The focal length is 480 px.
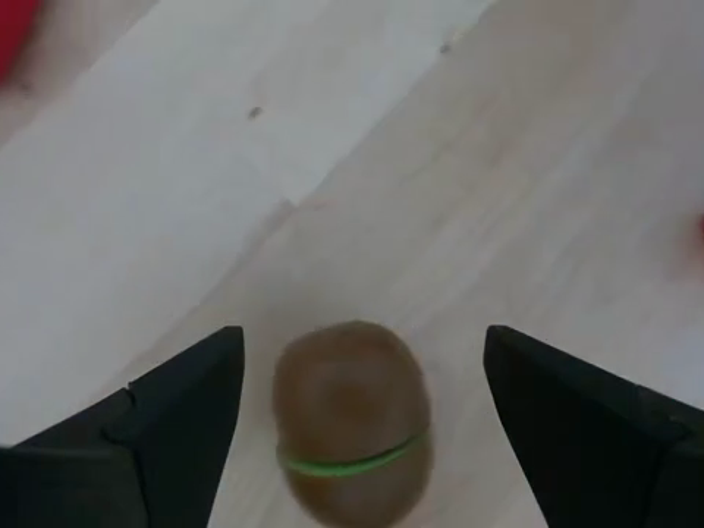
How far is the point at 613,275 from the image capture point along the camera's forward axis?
0.682 feet

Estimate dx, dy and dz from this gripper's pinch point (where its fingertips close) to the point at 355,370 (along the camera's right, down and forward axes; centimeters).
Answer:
(-0.3, 1.2, 3.3)

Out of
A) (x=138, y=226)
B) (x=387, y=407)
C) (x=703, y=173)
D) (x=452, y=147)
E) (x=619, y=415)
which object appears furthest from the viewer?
(x=703, y=173)

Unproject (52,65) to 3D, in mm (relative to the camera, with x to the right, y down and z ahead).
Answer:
(-112, -74, 171)

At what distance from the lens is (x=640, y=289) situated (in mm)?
210

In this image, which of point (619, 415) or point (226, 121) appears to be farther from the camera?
point (226, 121)

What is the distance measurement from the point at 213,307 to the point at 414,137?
0.105 metres

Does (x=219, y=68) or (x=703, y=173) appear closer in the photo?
(x=219, y=68)

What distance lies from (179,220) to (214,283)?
0.027 metres

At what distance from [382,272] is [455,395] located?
57 mm

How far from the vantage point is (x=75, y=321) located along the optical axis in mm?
166

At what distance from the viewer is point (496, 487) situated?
0.190 meters

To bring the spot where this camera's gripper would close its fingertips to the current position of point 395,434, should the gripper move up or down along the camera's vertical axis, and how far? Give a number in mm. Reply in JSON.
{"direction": "down", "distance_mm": 30}

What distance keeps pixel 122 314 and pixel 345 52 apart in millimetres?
134

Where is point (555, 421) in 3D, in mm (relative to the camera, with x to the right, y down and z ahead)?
(34, 27, 82)

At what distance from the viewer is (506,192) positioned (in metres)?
0.201

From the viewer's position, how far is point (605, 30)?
0.217 m

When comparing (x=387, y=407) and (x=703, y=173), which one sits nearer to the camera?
(x=387, y=407)

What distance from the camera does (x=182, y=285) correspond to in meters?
0.174

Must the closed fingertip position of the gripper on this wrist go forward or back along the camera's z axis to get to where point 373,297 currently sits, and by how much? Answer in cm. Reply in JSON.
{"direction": "forward", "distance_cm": 7.7}

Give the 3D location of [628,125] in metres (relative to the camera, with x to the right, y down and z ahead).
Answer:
(0.121, -0.061, 0.215)

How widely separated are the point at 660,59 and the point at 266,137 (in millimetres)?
181

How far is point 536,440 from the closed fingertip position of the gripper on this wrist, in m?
0.039

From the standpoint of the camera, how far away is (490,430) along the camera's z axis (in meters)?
0.192

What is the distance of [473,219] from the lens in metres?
0.198

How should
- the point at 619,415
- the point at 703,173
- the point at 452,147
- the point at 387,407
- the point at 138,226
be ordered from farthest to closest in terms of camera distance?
1. the point at 703,173
2. the point at 452,147
3. the point at 138,226
4. the point at 387,407
5. the point at 619,415

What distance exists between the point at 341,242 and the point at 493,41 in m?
0.110
